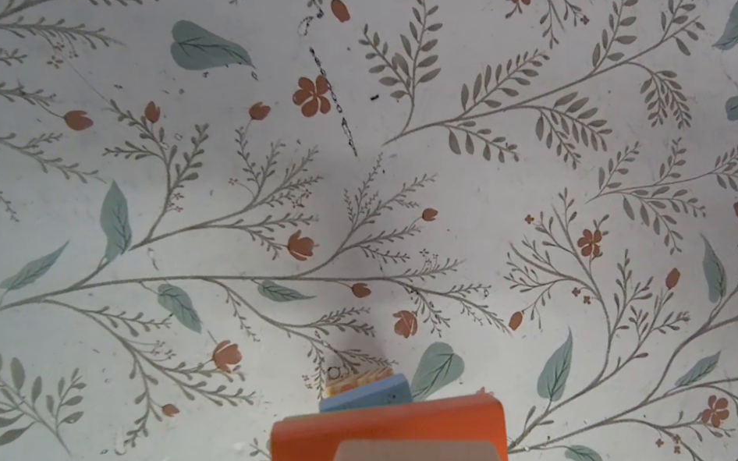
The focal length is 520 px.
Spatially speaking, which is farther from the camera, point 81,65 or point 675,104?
point 675,104

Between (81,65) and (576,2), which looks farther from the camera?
(576,2)

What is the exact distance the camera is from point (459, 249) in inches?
9.44

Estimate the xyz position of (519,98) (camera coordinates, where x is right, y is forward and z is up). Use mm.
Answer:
(71, 249, 56)

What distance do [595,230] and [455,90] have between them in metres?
0.091

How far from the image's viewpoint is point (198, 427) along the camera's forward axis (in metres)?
0.222

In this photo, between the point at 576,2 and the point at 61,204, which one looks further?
the point at 576,2

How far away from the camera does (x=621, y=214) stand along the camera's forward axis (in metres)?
0.249

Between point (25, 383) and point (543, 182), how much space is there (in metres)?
0.232

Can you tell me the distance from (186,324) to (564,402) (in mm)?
173

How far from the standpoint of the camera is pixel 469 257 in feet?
0.787

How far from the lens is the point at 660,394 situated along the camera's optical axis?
0.795 ft

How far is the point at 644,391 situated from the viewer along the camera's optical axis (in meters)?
0.242

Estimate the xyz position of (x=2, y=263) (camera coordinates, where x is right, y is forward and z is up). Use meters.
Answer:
(-0.141, 0.223, -0.014)

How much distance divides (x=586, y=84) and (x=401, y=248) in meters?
0.116

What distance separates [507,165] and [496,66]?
0.139 feet

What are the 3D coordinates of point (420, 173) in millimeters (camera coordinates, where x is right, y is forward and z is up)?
(23, 242, 23)

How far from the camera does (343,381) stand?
8.78 inches

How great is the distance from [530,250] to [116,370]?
0.185 m

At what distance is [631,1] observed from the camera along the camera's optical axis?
0.850 ft

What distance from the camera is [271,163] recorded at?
236 millimetres
